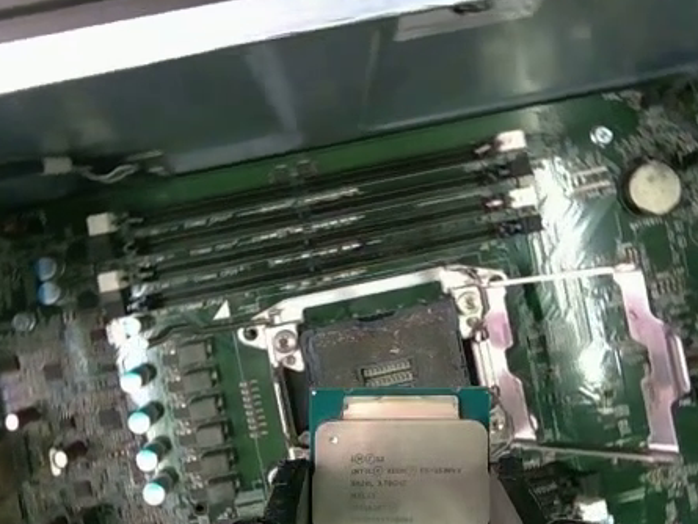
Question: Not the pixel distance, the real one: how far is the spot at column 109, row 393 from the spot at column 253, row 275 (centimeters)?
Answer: 7.0 centimeters

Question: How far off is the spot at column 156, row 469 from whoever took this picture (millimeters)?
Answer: 236 millimeters

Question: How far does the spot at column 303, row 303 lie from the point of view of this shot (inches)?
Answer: 9.3 inches

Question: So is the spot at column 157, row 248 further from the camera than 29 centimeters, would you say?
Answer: No

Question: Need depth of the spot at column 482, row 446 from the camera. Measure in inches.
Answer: 6.0 inches

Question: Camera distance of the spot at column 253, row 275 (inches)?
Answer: 9.2 inches

